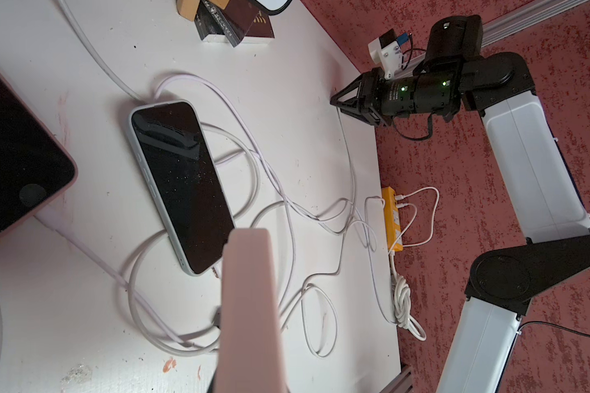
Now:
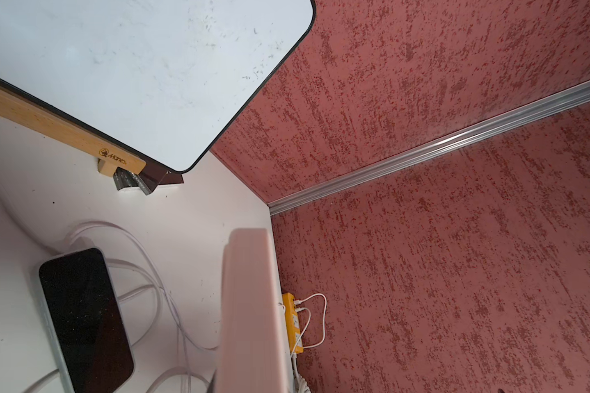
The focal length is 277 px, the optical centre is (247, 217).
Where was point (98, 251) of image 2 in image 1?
[188, 105]
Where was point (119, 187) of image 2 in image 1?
[202, 35]
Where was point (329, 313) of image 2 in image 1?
[441, 209]
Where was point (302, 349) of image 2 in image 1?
[402, 247]
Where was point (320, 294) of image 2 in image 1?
[431, 188]
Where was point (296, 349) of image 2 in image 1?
[395, 247]
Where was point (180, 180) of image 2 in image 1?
[270, 33]
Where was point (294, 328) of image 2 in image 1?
[394, 225]
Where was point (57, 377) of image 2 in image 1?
[165, 237]
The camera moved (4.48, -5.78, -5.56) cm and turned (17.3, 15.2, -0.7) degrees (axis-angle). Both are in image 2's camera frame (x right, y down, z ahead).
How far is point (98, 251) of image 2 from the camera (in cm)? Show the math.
Same point in image 1: (188, 105)
Lens distortion: small, but non-square pixels can throw off triangulation
Depth by eye ≈ 32.1 cm
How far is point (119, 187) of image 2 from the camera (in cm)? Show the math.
Same point in image 1: (202, 35)
Lens distortion: small, but non-square pixels can throw off triangulation
Depth by eye ≈ 39.2 cm
